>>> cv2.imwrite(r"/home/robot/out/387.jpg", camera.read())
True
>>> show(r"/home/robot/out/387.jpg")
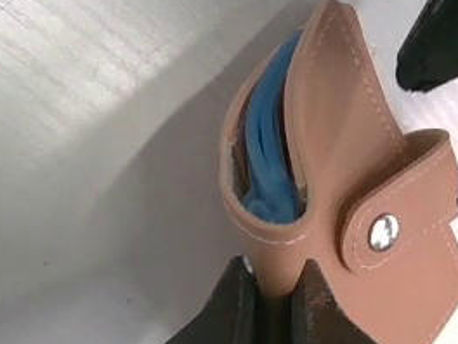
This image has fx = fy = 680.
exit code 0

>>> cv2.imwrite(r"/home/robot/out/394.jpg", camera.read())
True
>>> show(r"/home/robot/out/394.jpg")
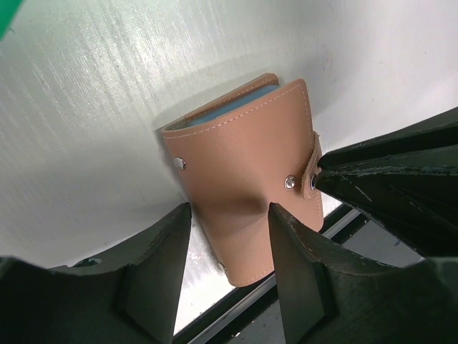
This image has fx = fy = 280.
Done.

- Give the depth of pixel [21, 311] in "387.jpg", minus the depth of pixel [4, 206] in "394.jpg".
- 3.5 cm
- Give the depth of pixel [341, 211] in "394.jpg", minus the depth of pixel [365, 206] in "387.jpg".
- 7.4 cm
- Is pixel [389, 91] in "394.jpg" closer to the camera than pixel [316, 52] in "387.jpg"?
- no
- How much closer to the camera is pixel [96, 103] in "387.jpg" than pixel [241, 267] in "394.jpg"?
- 2.9 cm
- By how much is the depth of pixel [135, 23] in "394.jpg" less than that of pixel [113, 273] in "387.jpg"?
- 3.8 cm
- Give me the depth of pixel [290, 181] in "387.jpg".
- 12.9 cm
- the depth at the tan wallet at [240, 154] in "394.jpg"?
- 13.5 cm
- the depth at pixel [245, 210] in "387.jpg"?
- 12.2 cm
